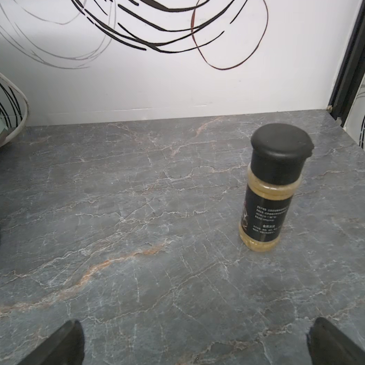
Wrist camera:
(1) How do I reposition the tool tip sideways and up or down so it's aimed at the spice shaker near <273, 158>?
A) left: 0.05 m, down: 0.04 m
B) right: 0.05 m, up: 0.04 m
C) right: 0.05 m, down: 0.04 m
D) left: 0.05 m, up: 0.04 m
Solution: B)
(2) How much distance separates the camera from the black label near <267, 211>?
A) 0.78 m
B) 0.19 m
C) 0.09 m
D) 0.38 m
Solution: B)
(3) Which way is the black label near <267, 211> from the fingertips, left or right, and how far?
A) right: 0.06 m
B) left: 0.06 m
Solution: A)
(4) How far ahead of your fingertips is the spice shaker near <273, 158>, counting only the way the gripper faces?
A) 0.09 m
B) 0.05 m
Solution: A)
